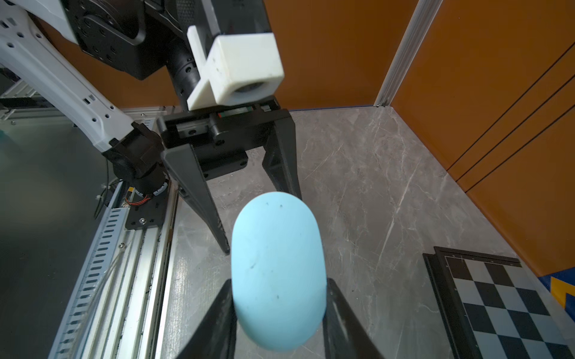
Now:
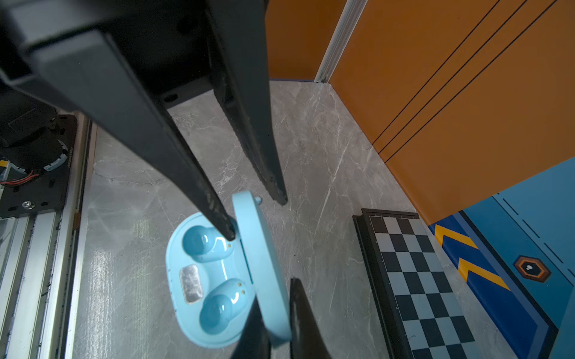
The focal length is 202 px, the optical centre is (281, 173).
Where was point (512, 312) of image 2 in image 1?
out of view
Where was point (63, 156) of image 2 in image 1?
[165, 184]
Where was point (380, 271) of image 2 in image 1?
[463, 327]
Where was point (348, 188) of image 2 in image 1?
[416, 220]
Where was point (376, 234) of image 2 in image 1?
[456, 280]
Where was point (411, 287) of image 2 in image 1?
[511, 355]
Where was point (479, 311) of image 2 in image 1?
out of view
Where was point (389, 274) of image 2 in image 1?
[476, 333]
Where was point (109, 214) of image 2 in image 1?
[192, 232]
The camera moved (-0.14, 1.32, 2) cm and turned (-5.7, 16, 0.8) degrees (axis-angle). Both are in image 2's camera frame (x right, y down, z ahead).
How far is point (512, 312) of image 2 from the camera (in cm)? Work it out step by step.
In image 1: out of view, so can't triangulate
Estimated depth ≈ 42.3 cm
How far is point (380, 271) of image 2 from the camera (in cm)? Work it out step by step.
In image 1: (463, 327)
Lens distortion: small, but non-square pixels can throw off triangulation
Estimated depth ≈ 37.9 cm
